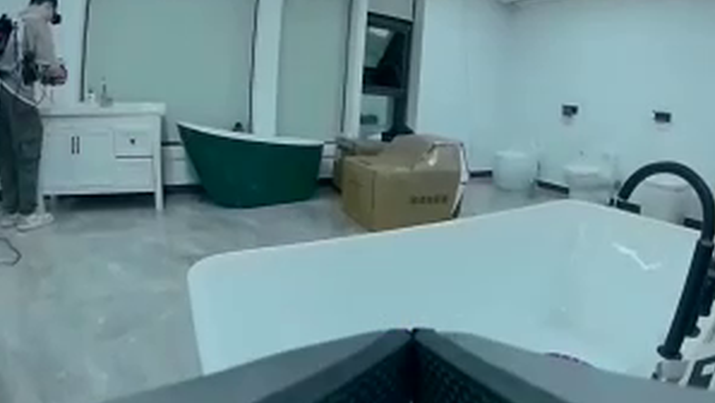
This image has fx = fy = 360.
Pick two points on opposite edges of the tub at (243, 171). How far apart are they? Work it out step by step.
Actual size ≈ 106.0 cm
Edges: (190, 162), (316, 180)
Size in the image = √((316 − 190)² + (180 − 162)²) = 127 px
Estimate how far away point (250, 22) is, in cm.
321.5
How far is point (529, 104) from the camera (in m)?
4.582
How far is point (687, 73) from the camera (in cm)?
301.7
